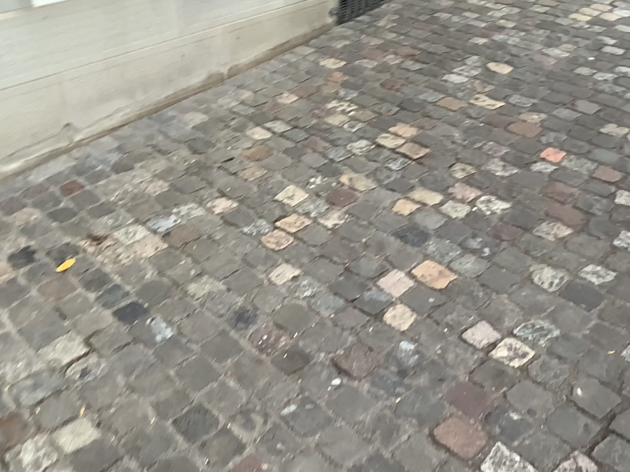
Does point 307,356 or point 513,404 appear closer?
point 513,404

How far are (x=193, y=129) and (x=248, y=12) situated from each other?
674 millimetres

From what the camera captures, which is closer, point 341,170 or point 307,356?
point 307,356

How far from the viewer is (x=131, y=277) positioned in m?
2.10

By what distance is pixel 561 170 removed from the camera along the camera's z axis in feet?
8.37

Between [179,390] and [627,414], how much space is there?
3.36 ft

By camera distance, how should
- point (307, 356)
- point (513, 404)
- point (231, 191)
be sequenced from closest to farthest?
point (513, 404) < point (307, 356) < point (231, 191)

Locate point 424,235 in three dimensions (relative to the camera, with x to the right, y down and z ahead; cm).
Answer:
(33, 0, 225)

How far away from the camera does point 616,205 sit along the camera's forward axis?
237 centimetres

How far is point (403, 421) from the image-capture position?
167 cm

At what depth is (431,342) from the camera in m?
1.88

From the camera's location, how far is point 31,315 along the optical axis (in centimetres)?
196

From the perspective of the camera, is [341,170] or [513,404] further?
[341,170]

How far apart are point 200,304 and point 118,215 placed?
0.55 metres

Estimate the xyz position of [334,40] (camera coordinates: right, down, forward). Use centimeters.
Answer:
(9, -96, 356)

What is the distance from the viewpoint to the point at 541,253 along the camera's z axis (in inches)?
85.9

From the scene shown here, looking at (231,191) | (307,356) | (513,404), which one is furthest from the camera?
(231,191)

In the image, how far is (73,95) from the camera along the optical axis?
2.65 meters

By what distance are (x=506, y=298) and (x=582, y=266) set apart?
0.27 meters

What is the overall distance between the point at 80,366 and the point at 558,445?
3.72ft

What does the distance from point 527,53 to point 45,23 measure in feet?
6.95

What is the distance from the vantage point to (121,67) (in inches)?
109

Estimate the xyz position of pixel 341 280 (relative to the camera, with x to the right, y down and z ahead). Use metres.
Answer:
(0.07, 0.13, 2.08)
